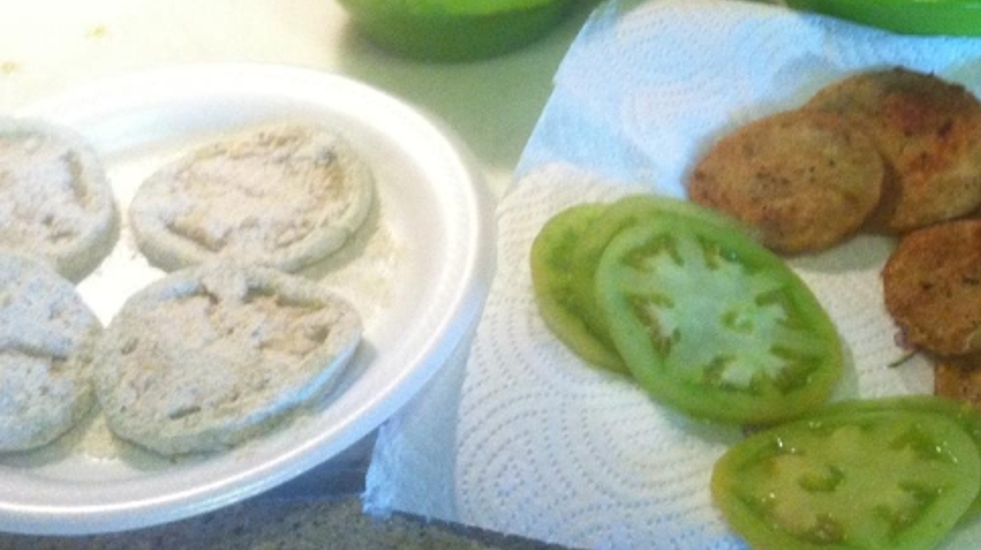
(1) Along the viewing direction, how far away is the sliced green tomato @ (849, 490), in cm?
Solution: 50.7 cm
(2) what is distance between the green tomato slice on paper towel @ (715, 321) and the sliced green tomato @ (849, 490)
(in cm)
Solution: 6.9 cm
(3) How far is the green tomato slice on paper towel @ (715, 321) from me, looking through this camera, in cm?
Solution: 54.8 cm
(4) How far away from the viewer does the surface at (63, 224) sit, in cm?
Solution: 59.0 cm
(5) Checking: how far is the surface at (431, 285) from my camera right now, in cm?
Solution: 56.4 cm
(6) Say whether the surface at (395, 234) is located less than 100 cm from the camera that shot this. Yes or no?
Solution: yes
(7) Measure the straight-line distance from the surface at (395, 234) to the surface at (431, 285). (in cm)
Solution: 3.9 cm
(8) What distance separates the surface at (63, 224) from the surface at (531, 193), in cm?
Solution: 15.6 cm
